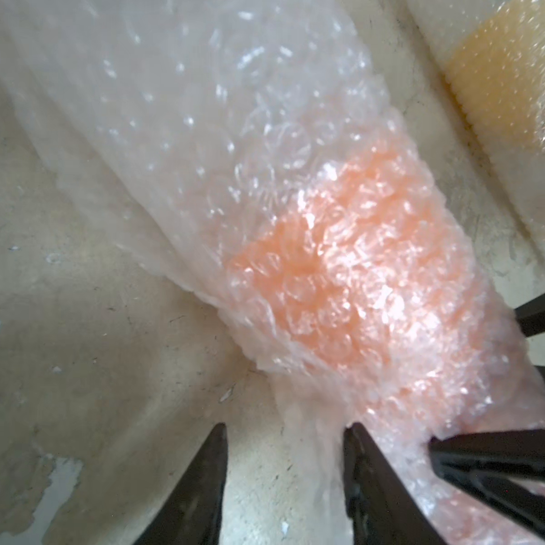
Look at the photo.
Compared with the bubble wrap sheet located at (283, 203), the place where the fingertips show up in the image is lower.
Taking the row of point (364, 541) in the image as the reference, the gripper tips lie above it.
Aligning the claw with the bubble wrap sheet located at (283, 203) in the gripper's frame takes 0.1 inches left and 2.5 inches up.
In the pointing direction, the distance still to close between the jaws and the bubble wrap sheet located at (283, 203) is 1.0 inches.
